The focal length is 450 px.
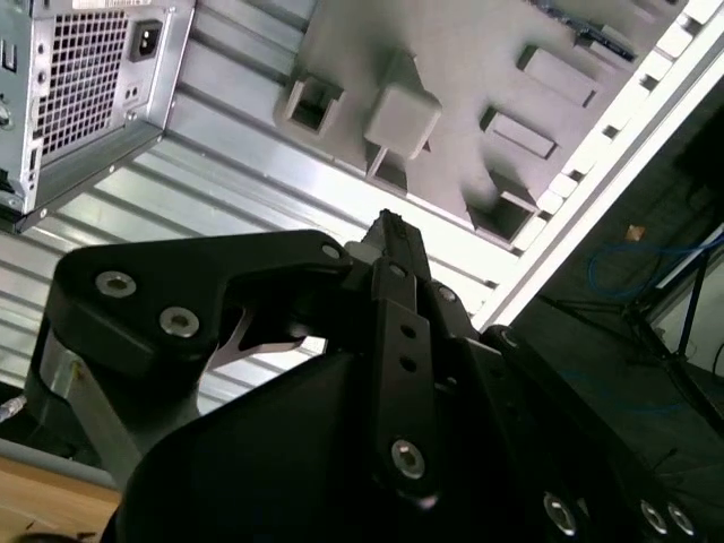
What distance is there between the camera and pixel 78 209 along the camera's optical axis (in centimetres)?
39.6

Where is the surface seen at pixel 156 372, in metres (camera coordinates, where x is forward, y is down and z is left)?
(0.072, 0.017, 0.033)

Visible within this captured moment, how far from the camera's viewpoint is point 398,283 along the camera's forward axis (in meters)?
0.118

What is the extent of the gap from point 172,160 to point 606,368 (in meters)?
1.634

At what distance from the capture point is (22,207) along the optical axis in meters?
0.208

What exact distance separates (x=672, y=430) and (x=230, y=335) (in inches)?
84.69

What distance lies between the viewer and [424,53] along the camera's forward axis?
1.022 ft

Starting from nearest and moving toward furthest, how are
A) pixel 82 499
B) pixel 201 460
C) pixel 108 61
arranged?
1. pixel 201 460
2. pixel 108 61
3. pixel 82 499

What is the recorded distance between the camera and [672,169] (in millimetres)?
1162

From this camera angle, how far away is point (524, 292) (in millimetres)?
422

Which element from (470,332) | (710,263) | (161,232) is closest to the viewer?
(470,332)

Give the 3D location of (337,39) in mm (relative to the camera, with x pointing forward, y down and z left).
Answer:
(310, -159, 16)

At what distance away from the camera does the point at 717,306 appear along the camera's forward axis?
1.234 meters

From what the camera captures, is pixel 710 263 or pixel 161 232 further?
pixel 710 263

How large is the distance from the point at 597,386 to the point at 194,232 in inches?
64.73

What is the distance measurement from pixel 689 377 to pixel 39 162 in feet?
4.230

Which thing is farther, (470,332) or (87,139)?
(87,139)

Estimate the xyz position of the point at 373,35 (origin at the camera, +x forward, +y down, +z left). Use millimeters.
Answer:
(308, -160, -9)

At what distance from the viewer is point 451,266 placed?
0.411 meters

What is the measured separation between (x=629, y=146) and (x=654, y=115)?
26 millimetres

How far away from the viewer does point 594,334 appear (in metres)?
1.482

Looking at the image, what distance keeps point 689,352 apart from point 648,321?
185mm
